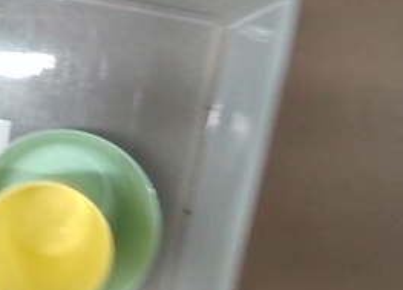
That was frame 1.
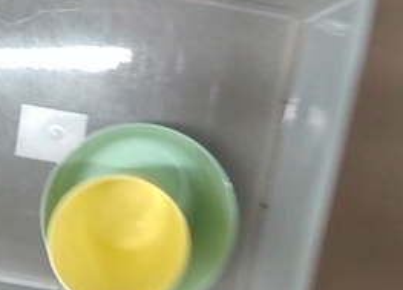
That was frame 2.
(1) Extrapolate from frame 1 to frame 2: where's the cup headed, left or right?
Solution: Right
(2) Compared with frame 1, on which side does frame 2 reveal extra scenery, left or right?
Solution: Left
